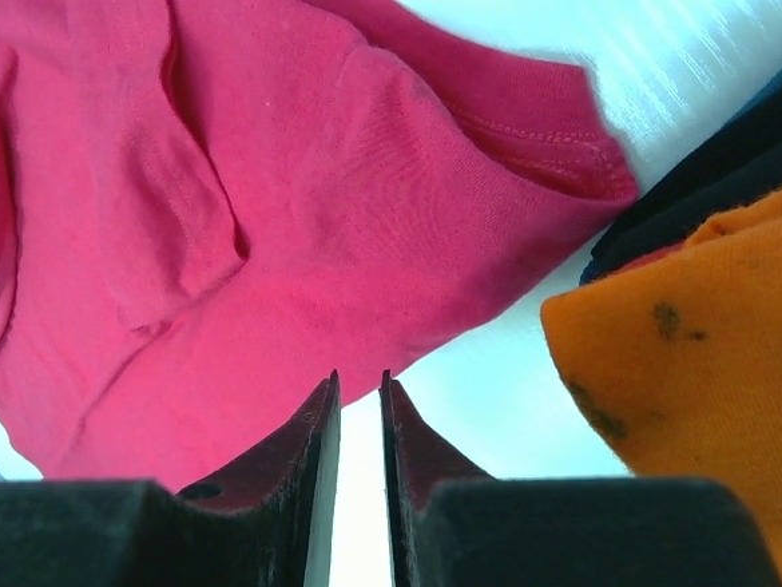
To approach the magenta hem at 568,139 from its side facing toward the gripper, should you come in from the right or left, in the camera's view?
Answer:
Left
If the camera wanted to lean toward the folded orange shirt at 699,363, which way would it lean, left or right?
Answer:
Right
